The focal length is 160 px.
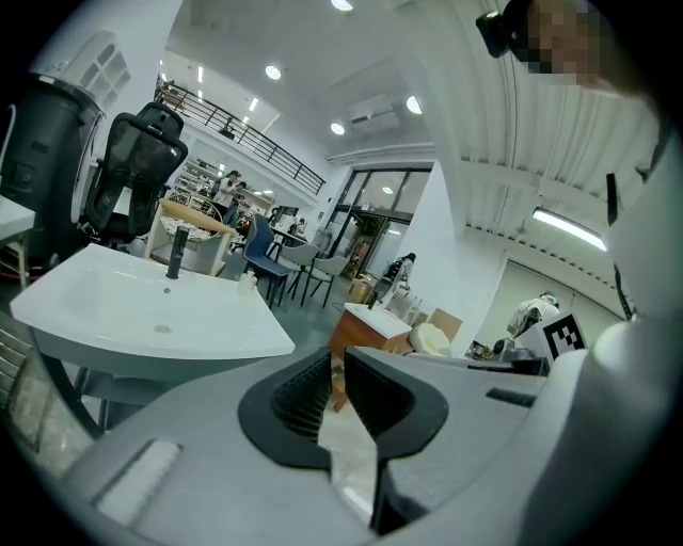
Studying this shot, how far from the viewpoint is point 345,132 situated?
16.411 feet

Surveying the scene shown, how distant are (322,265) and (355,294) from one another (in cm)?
191.6

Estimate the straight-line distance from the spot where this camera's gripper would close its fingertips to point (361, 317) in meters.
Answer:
1.055

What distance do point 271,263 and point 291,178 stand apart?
17.747 ft

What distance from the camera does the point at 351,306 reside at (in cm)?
120.6

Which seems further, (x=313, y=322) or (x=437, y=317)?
(x=437, y=317)

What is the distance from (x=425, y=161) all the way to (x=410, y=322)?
15.164ft

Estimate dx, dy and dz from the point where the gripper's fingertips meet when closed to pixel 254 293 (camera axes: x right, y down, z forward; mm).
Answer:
(-373, 49, 533)

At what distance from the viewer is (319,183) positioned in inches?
260.79

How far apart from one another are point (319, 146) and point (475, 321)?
8049 mm

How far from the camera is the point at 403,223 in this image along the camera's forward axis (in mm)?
4481

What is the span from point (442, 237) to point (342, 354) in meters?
3.602

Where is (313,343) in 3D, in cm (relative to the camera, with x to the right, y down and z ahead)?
(-24.3, 67.8, 139.3)

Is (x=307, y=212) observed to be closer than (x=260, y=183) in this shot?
No

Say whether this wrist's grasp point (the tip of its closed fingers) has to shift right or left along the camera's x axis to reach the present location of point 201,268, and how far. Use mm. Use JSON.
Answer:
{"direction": "left", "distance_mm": 728}

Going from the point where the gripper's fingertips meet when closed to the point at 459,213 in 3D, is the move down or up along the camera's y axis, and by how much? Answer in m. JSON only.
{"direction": "up", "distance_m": 1.073}

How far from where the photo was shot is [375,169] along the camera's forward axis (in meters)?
5.544

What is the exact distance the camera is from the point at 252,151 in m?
4.258

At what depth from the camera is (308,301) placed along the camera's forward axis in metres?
2.339

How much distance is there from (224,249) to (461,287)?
394.8cm

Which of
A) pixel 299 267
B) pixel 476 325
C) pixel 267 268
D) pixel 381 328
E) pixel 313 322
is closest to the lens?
pixel 381 328

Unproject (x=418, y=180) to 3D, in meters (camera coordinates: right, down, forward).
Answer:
(2.502, -2.834, 4.435)

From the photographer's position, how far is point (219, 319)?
392 millimetres

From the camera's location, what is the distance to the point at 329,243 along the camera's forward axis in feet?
19.339

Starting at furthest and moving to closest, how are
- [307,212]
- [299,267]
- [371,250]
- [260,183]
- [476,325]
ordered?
1. [307,212]
2. [260,183]
3. [371,250]
4. [476,325]
5. [299,267]

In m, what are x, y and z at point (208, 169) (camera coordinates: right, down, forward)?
(-4.274, -3.308, 3.887)

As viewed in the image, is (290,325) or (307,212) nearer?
(290,325)
